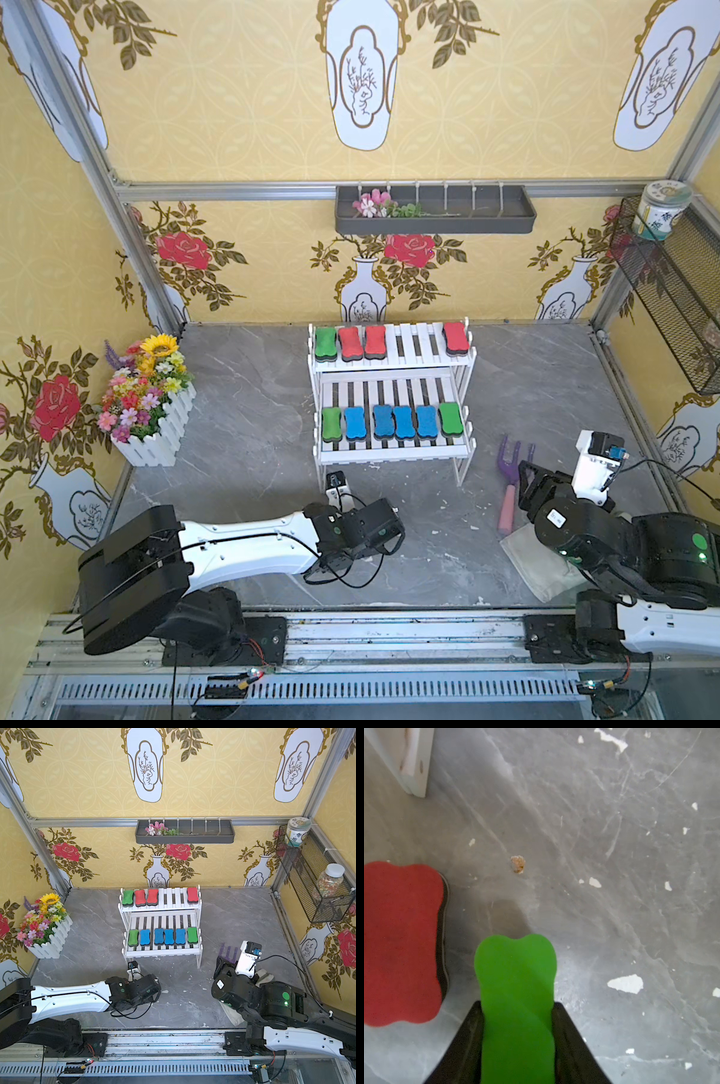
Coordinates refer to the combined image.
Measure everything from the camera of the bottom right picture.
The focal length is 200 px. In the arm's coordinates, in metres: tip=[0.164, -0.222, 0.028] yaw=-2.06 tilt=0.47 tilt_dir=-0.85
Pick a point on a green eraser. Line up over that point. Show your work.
Green eraser: pixel (516, 974)
Spot straight below the gripper: (514, 1012)
Offset right in the image ≈ -0.001 m
Offset up in the image ≈ 0.022 m
Image right, in the arm's axes = (cos(yaw), sin(yaw)) = (cos(-2.06), sin(-2.06)) = (-0.470, -0.883)
Image up, in the arm's axes = (-sin(yaw), cos(yaw)) = (0.883, -0.470)
Move = offset right * image right + offset up * image up = -0.001 * (-0.470, -0.883) + 0.022 * (0.883, -0.470) = (0.020, -0.009) m
Goal = tip + move = (0.164, -0.222) + (0.020, -0.009) = (0.184, -0.231) m
Length of the move = sqrt(0.020^2 + (-0.009)^2) = 0.022 m
Lined up before the move (within 0.02 m)? 0.022 >= 0.02, so no
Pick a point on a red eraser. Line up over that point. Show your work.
Red eraser: pixel (398, 944)
Spot straight below the gripper: (514, 1012)
Offset right in the image ≈ -0.054 m
Offset up in the image ≈ 0.033 m
Image right, in the arm's axes = (cos(yaw), sin(yaw)) = (cos(-2.06), sin(-2.06)) = (-0.470, -0.883)
Image up, in the arm's axes = (-sin(yaw), cos(yaw)) = (0.883, -0.470)
Move = offset right * image right + offset up * image up = -0.054 * (-0.470, -0.883) + 0.033 * (0.883, -0.470) = (0.055, 0.032) m
Goal = tip + move = (0.164, -0.222) + (0.055, 0.032) = (0.219, -0.190) m
Length of the move = sqrt(0.055^2 + 0.032^2) = 0.064 m
Lined up before the move (within 0.02 m)? 0.064 >= 0.02, so no
